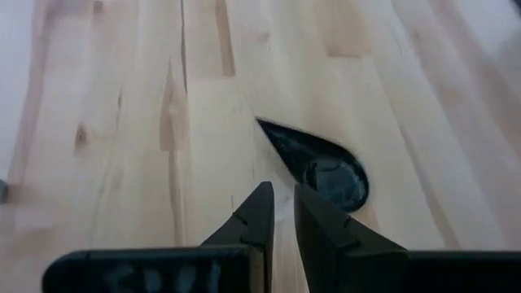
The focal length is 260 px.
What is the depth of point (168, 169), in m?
0.197
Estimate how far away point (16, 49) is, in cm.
23.4
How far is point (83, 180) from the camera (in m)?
0.191
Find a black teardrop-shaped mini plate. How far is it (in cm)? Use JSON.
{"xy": [324, 167], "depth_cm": 19.9}
